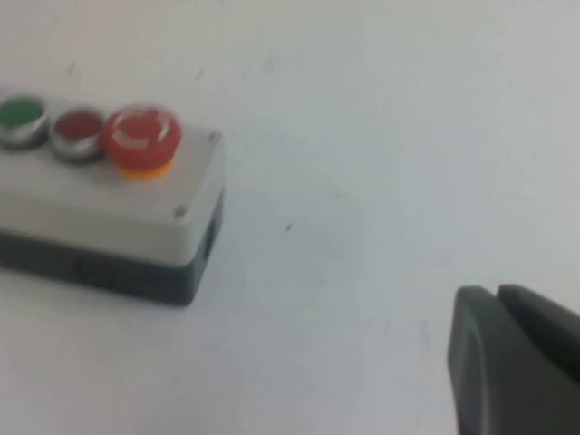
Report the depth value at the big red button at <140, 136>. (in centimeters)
around 27.1 centimeters

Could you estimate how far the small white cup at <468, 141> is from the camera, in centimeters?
not in the image

